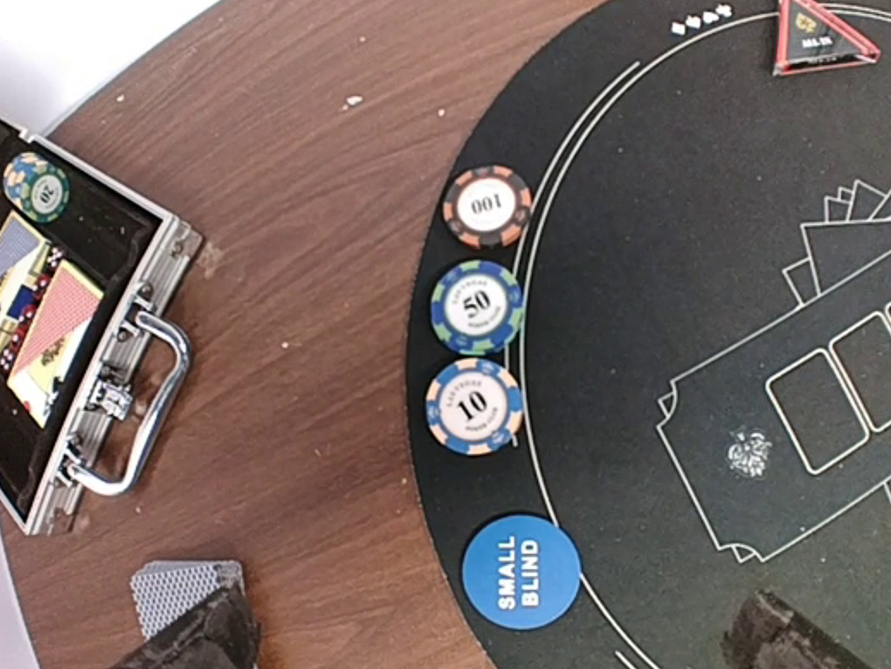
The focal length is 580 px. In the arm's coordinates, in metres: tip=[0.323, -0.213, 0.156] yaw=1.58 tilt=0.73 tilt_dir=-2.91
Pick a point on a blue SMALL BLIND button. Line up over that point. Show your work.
Blue SMALL BLIND button: pixel (523, 575)
Where the gripper would land: (554, 556)
Gap right in the picture ≈ -0.013 m
Gap up in the picture ≈ -0.008 m
Picture right, in the arm's axes = (cos(yaw), sin(yaw)) = (cos(1.58), sin(1.58)) = (-0.009, 1.000)
Picture up, in the arm's axes = (-sin(yaw), cos(yaw)) = (-1.000, -0.009)
Move = gap right * picture right + gap up * picture up = -0.013 * (-0.009, 1.000) + (-0.008) * (-1.000, -0.009) = (0.008, -0.013) m
Target = tip + move = (0.323, -0.213) + (0.008, -0.013) = (0.331, -0.226) m
Length of the move = sqrt(0.008^2 + (-0.013)^2) = 0.015 m
Lined up to begin with (within 0.02 m)? 0.015 < 0.02, so yes
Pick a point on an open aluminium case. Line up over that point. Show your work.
Open aluminium case: pixel (124, 401)
Where the gripper would land: (554, 556)
Gap right in the picture ≈ -0.219 m
Gap up in the picture ≈ 0.062 m
Picture right, in the arm's axes = (cos(yaw), sin(yaw)) = (cos(1.58), sin(1.58)) = (-0.009, 1.000)
Picture up, in the arm's axes = (-sin(yaw), cos(yaw)) = (-1.000, -0.009)
Move = gap right * picture right + gap up * picture up = -0.219 * (-0.009, 1.000) + 0.062 * (-1.000, -0.009) = (-0.060, -0.220) m
Target = tip + move = (0.323, -0.213) + (-0.060, -0.220) = (0.263, -0.433) m
Length of the move = sqrt((-0.060)^2 + (-0.220)^2) = 0.228 m
Lined up to begin with (within 0.02 m)? 0.228 >= 0.02, so no
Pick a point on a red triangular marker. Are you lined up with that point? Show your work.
Red triangular marker: pixel (816, 30)
Where the gripper would land: (554, 556)
Gap right in the picture ≈ 0.156 m
Gap up in the picture ≈ 0.256 m
Picture right, in the arm's axes = (cos(yaw), sin(yaw)) = (cos(1.58), sin(1.58)) = (-0.009, 1.000)
Picture up, in the arm's axes = (-sin(yaw), cos(yaw)) = (-1.000, -0.009)
Move = gap right * picture right + gap up * picture up = 0.156 * (-0.009, 1.000) + 0.256 * (-1.000, -0.009) = (-0.257, 0.154) m
Target = tip + move = (0.323, -0.213) + (-0.257, 0.154) = (0.066, -0.059) m
Length of the move = sqrt((-0.257)^2 + 0.154^2) = 0.300 m
Lined up (within 0.02 m)? 0.300 >= 0.02, so no
